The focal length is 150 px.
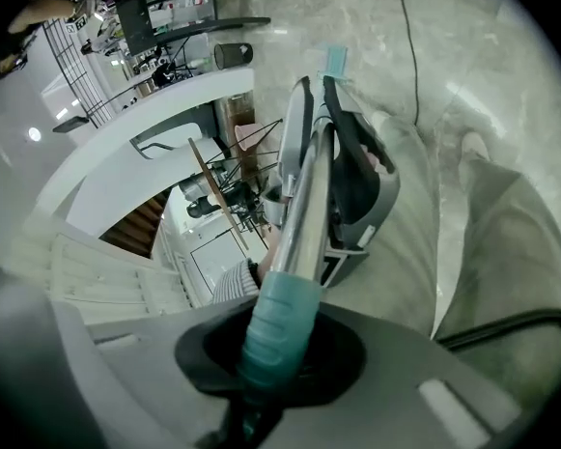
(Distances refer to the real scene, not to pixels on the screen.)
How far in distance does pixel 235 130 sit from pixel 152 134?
96.5cm

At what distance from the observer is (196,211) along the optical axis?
1635 millimetres

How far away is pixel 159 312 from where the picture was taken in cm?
201.9

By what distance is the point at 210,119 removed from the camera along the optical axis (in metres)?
1.45

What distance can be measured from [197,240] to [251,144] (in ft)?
11.70

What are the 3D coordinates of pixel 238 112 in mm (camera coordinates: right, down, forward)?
(-413, -1138, 1228)

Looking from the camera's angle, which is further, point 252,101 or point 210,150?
point 210,150

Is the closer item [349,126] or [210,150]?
[349,126]

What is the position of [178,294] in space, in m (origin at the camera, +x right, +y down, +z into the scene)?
(-2.479, 1.727, 2.890)

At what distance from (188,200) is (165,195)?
2.964ft

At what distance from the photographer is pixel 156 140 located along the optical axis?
123.2cm

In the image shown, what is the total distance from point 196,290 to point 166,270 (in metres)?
1.05

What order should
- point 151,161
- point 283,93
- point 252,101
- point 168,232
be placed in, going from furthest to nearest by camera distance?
1. point 168,232
2. point 151,161
3. point 252,101
4. point 283,93

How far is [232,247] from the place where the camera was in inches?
109.43

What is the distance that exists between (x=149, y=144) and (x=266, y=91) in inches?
56.86

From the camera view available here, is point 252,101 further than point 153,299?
No

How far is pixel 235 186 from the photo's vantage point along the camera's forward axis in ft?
6.06

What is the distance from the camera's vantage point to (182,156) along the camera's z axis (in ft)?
5.27

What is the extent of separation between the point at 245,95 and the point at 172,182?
138.6 cm

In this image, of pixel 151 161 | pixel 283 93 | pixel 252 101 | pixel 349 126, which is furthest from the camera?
pixel 151 161

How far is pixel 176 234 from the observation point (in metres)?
3.78

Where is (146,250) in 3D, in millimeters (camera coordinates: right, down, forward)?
(-2863, 563, 2409)

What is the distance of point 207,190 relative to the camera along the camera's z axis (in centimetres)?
301.3
